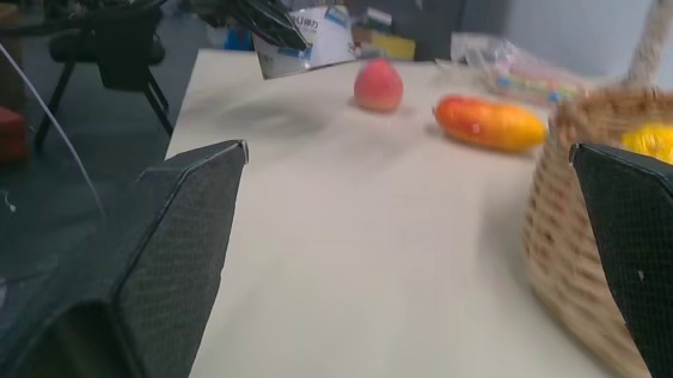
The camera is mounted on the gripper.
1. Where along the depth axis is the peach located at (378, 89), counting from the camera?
About 50.8 centimetres
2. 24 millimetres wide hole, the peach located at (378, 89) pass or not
No
